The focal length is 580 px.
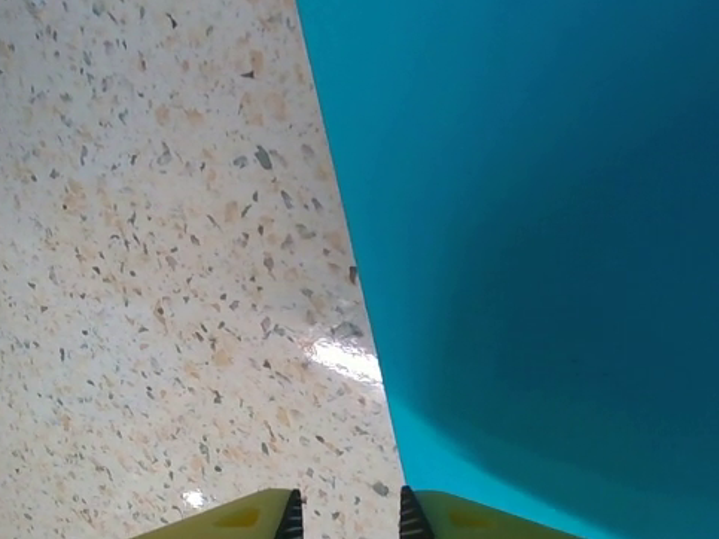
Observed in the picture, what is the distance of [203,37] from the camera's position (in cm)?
11.8

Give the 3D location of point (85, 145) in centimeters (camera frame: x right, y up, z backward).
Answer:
(-6.7, 3.0, -14.1)

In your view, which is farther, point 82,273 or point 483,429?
point 82,273

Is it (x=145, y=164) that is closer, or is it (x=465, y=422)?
(x=465, y=422)

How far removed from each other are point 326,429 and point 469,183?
2.52 inches

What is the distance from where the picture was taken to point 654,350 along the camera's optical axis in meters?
0.09

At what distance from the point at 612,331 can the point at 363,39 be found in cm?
6.2

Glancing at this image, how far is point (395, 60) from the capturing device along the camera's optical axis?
9.7 centimetres

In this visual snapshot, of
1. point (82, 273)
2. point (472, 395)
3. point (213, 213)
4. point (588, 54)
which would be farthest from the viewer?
point (82, 273)

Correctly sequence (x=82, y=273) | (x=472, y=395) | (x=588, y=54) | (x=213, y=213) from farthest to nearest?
(x=82, y=273) → (x=213, y=213) → (x=472, y=395) → (x=588, y=54)

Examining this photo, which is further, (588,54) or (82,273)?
(82,273)

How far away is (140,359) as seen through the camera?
0.499 feet

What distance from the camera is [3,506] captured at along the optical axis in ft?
0.70

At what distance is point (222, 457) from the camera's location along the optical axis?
5.77 inches

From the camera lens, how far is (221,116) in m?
0.12

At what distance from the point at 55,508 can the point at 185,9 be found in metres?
0.17

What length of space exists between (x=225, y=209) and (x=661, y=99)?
0.275ft

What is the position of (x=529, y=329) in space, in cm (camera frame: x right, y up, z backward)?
(2.8, -1.0, -9.7)

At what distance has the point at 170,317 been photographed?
0.14 metres

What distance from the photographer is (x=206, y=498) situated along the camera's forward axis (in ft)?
0.51

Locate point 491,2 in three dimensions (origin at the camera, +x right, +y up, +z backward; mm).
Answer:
(19, 39, -88)

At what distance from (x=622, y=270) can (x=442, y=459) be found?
0.163 ft
